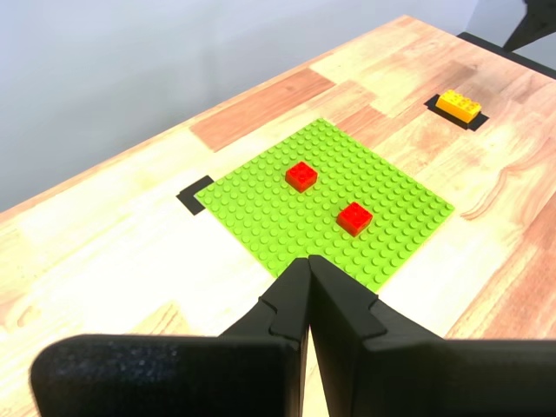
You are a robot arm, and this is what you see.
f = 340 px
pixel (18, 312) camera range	0.366 m
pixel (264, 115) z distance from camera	0.580 m
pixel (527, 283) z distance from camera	0.406 m
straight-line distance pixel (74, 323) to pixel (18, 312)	0.065 m
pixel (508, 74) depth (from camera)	0.686 m
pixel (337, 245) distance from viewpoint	0.424 m
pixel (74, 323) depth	0.361 m
